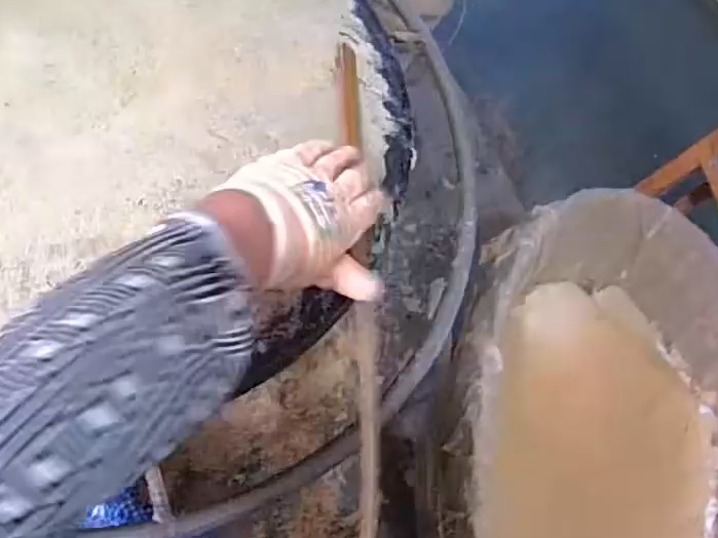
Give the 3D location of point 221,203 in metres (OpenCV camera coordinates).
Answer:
(-0.076, -0.037, 0.350)

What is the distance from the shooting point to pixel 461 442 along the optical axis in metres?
0.60

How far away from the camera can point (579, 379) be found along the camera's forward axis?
862 millimetres

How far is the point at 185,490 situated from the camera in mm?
871

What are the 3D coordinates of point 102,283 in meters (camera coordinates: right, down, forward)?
(-0.111, 0.005, 0.258)

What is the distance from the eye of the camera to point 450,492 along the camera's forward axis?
0.61 m

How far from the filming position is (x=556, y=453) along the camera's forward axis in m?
0.82

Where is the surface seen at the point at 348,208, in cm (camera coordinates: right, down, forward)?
(-0.6, -4.1, 43.8)

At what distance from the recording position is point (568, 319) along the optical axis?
87.2 centimetres

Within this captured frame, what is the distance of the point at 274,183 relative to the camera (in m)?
0.39

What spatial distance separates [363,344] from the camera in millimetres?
1063

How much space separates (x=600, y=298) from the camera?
0.93 meters
